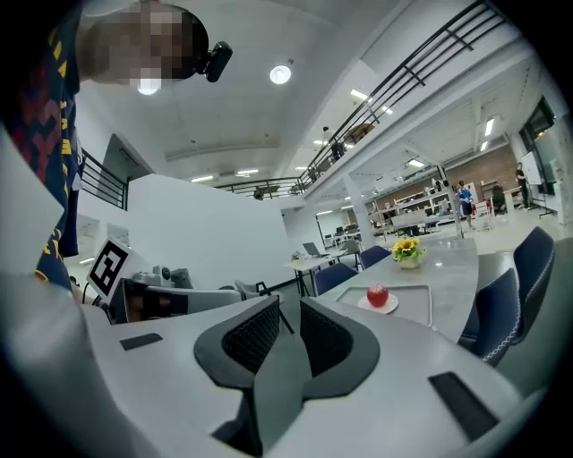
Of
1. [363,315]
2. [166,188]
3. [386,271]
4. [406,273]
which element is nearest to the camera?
[363,315]

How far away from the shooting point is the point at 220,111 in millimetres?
3071

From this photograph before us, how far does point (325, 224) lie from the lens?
19.091 feet

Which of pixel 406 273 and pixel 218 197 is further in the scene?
pixel 218 197

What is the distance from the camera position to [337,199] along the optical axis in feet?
18.609

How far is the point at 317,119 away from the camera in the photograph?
11.357ft

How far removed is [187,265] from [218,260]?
1.980 ft

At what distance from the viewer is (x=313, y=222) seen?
18.557 ft

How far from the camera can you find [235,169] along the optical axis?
5757 millimetres

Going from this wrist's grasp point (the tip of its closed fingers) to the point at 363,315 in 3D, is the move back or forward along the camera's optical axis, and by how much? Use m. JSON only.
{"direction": "back", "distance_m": 0.042}

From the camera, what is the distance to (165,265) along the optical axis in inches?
76.86

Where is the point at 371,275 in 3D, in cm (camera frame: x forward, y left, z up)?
(74.0, -52.2, -27.9)

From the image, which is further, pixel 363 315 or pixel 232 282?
pixel 232 282

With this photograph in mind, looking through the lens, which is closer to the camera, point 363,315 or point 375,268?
point 363,315

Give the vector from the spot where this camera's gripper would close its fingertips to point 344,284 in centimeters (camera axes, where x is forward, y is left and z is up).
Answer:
(64.1, -35.1, -27.6)

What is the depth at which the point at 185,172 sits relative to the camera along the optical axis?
4.764m

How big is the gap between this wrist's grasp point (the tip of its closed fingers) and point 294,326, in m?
2.083

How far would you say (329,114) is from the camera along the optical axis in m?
3.348

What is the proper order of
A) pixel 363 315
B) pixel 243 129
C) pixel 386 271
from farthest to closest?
pixel 243 129, pixel 386 271, pixel 363 315

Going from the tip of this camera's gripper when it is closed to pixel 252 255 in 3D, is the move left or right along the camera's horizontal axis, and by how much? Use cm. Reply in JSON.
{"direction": "left", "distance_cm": 71.3}

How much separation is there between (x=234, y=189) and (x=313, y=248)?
148.94 inches

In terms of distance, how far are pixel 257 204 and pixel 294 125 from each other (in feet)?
10.982

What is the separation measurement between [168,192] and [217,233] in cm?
133.8

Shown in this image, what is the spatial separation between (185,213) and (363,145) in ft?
12.837

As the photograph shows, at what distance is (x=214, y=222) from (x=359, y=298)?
106.17 inches

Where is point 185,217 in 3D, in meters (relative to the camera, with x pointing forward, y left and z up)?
(2.254, 1.960, 0.242)

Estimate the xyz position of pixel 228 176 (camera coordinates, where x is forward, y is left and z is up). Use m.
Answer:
(5.712, 2.692, 2.478)
